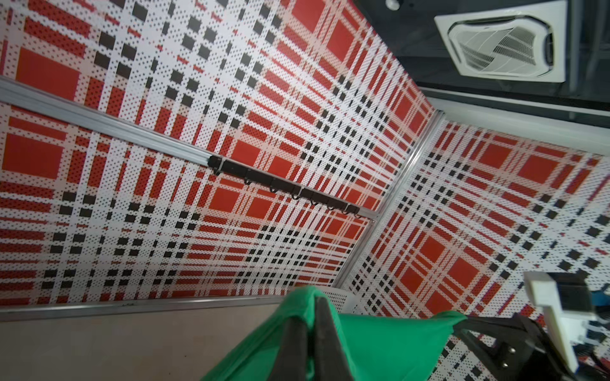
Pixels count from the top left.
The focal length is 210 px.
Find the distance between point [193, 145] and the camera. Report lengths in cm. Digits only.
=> 50.0
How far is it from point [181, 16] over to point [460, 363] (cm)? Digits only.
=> 113.1
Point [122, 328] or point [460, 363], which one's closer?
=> point [122, 328]
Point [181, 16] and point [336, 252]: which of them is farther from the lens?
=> point [336, 252]
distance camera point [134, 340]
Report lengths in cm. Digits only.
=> 52.7
